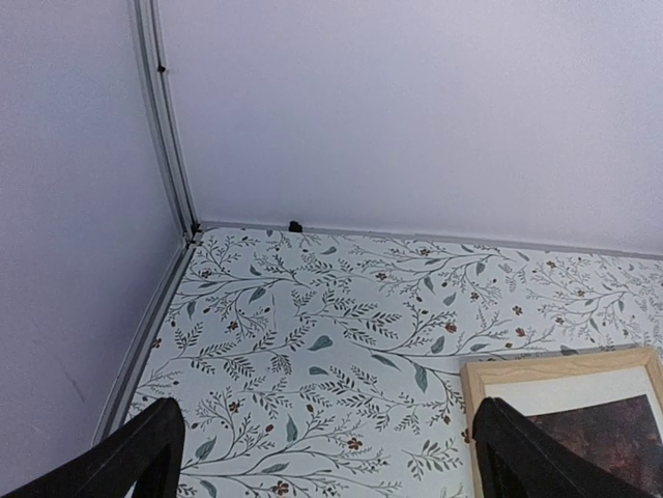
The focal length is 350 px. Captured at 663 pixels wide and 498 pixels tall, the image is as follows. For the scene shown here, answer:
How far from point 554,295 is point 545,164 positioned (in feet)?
0.689

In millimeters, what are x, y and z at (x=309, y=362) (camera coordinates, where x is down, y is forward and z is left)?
(142, 407, 23)

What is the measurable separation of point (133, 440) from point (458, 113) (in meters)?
0.505

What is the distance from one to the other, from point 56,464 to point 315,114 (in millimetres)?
558

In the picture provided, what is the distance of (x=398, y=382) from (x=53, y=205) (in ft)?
1.412

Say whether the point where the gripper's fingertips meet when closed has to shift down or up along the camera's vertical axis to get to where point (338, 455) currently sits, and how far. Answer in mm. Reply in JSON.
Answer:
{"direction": "down", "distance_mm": 167}

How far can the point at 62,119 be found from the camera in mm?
285

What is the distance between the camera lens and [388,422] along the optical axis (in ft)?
1.146

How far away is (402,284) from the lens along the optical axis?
1.645ft

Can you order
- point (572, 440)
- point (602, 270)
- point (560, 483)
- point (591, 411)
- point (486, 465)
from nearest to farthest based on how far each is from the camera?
point (560, 483), point (486, 465), point (572, 440), point (591, 411), point (602, 270)

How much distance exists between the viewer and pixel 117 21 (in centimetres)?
33.4

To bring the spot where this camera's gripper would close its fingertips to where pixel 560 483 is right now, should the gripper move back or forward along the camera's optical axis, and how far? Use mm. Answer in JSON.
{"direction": "back", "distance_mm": 45}

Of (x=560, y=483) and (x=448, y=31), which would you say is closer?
(x=560, y=483)

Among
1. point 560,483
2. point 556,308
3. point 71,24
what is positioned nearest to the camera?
point 560,483

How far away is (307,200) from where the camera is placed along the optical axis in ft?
1.890

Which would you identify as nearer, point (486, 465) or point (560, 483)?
point (560, 483)

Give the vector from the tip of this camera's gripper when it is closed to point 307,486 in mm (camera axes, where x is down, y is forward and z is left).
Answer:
(189, 203, 22)

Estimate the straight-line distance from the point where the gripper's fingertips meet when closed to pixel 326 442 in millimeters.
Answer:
286

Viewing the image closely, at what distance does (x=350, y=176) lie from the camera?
0.538m

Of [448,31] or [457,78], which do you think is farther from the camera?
[457,78]

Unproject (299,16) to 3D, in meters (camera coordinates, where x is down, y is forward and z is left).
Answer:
(-0.290, 0.385, 0.036)

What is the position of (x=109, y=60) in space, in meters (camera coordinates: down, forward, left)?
(-0.227, 0.340, 0.272)

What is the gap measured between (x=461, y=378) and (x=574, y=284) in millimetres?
297

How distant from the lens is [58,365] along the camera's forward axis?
0.296 metres

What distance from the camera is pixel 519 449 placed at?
66 millimetres

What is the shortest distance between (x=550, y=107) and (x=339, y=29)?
322 millimetres

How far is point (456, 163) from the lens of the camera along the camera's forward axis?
1.653ft
